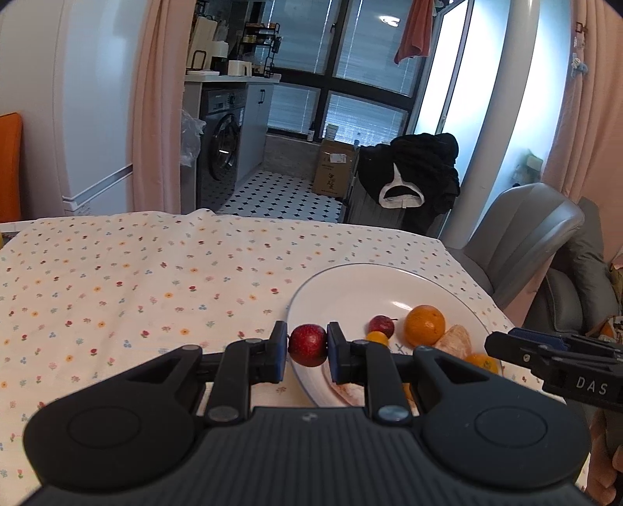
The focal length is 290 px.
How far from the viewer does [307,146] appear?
250.9cm

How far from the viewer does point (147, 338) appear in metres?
0.22

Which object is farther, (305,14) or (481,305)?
(305,14)

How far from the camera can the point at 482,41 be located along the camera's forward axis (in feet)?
3.31

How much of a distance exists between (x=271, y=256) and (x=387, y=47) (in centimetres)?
261.9

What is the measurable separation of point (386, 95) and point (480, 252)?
6.086ft

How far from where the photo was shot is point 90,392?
55 mm

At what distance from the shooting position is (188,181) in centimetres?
139.0

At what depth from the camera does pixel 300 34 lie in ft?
6.80

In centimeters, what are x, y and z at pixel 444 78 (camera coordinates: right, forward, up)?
(94.4, 155.3, 125.8)

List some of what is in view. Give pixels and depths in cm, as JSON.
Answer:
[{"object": "small red fruit", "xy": [308, 345], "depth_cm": 12.7}, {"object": "peeled citrus", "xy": [454, 346], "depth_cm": 23.6}, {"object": "flowered cloth", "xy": [136, 280], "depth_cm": 26.4}, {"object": "white plate", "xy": [331, 288], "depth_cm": 26.8}]

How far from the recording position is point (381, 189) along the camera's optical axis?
1.08 metres

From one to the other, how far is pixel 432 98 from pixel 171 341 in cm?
236.7

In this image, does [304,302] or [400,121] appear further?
[400,121]

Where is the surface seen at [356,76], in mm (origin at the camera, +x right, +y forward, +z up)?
(434, 2204, 1655)

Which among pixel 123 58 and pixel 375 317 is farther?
pixel 123 58

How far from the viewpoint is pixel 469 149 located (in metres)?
1.11

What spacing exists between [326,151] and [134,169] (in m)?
1.70
